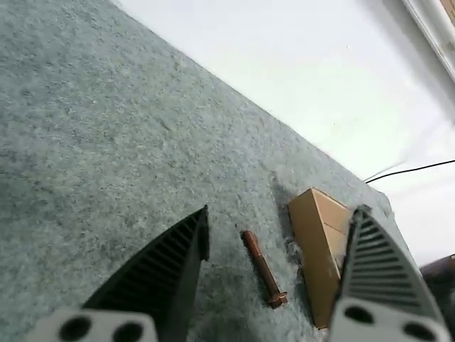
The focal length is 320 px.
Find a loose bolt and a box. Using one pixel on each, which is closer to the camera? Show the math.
Loose bolt: pixel (263, 267), depth ≈ 29.2 cm
Box: pixel (320, 249), depth ≈ 33.9 cm
Compare the depths: 29.2 < 33.9
Closer to the camera: loose bolt
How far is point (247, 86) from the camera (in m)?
0.494
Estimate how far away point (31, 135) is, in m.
0.214
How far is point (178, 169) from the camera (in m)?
0.297
